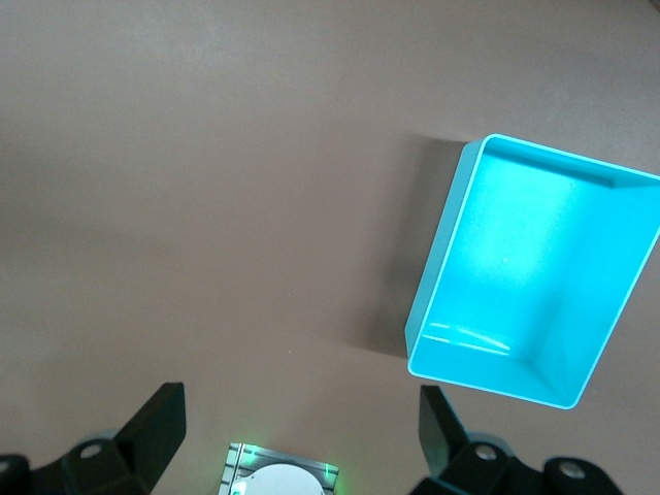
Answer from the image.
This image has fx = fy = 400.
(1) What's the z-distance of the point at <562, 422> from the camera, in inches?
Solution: 26.3 in
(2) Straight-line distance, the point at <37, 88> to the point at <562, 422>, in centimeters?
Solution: 95.1 cm
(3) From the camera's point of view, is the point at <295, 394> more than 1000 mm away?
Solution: no
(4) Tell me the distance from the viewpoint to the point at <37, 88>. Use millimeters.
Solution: 540 mm
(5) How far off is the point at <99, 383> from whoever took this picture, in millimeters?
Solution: 664 mm
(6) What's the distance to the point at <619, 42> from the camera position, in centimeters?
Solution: 51.2 cm
